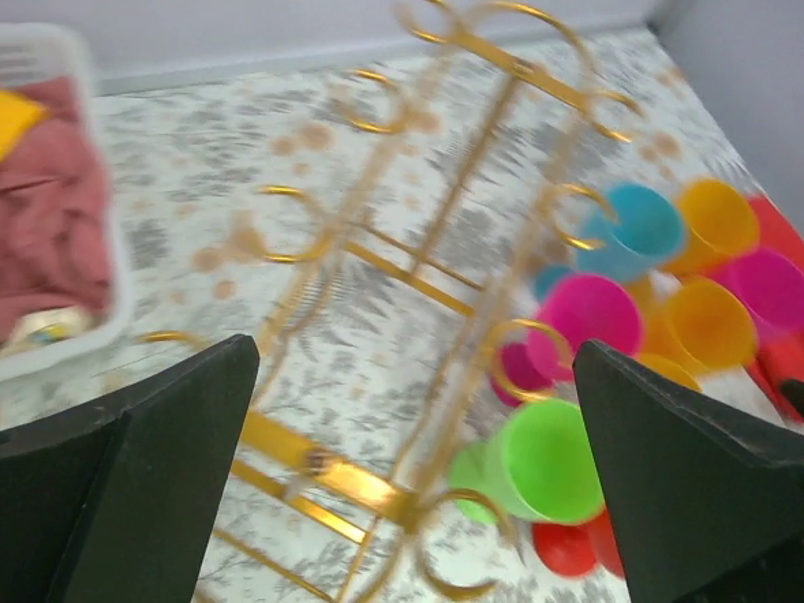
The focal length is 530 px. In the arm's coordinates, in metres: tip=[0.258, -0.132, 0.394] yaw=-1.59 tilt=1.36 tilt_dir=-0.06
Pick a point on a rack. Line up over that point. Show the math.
Rack: pixel (408, 508)
Spot straight below the gripper: (323, 493)
Gap right in the image ≈ 0.012 m
Gap up in the image ≈ -0.038 m
Image right, in the arm's axes = (cos(yaw), sin(yaw)) = (cos(-1.59), sin(-1.59)) = (-0.019, -1.000)
Image up, in the arm's axes = (-sin(yaw), cos(yaw)) = (1.000, -0.019)
Move = gap right × image right + gap up × image up = 0.012 × (-0.019, -1.000) + (-0.038) × (1.000, -0.019) = (-0.038, -0.011) m
Target = tip + move = (0.258, -0.132) + (-0.038, -0.011) = (0.220, -0.143) m
Length of the move = √((-0.038)² + (-0.011)²) = 0.040 m
Lined up before the move (within 0.02 m)? 0.040 ≥ 0.02, so no
